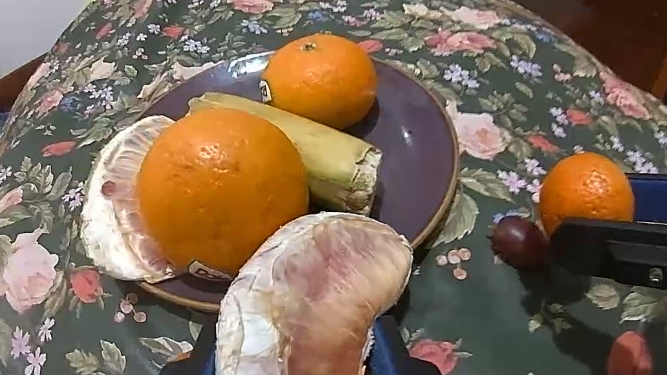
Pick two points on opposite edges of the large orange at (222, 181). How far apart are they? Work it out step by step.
Actual size ≈ 6.0 cm
Edges: (155, 240), (281, 131)
Apparent size = sqrt((281 - 155)^2 + (240 - 131)^2) = 167 px
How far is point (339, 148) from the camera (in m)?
0.17
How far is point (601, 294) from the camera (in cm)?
14.0
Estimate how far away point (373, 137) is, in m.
0.21
